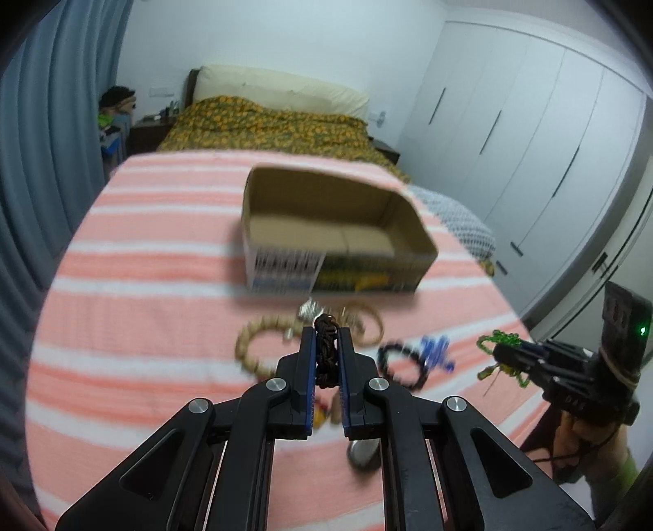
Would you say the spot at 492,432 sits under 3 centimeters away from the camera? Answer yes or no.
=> No.
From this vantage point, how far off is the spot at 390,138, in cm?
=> About 235.2 centimeters.
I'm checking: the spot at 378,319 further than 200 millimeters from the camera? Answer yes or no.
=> Yes.
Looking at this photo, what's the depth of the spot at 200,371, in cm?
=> 20.4 centimeters or so.
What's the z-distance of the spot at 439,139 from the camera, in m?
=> Roughly 1.901 meters from the viewpoint.
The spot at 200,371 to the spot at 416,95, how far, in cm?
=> Just about 277.1 centimeters.
